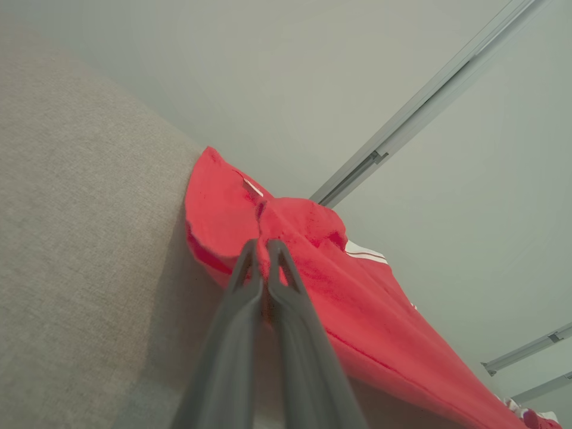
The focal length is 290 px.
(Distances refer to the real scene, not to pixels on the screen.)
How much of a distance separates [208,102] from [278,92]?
0.15 meters

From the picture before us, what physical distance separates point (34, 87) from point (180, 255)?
186 millimetres

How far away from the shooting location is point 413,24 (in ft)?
1.94

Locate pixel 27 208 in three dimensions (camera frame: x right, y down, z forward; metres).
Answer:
(-0.140, -0.003, 0.147)

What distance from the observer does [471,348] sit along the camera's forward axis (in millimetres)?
1105

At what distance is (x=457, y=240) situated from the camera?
0.86 m

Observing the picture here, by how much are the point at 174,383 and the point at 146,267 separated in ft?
0.23

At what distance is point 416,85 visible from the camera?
0.65 m

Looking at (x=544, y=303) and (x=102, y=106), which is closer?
(x=102, y=106)

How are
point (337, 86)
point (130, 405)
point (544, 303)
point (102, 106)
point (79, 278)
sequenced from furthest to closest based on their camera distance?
1. point (544, 303)
2. point (337, 86)
3. point (102, 106)
4. point (79, 278)
5. point (130, 405)

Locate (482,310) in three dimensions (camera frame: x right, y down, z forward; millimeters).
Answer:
(679, 332, 1007)

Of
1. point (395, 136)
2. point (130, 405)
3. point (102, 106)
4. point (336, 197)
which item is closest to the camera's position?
point (130, 405)

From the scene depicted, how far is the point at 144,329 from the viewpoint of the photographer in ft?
0.48

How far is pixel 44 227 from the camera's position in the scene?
14.7cm

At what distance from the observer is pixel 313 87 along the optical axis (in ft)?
2.09

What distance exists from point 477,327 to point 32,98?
131.8 cm

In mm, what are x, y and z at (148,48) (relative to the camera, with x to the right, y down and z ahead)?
(-276, -333, 575)

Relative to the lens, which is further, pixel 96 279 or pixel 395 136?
pixel 395 136

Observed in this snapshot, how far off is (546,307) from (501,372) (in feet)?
1.13

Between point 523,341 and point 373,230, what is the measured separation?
2.720 feet

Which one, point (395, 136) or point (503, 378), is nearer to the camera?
point (395, 136)

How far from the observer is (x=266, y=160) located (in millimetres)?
713

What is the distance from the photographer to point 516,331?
1065 millimetres
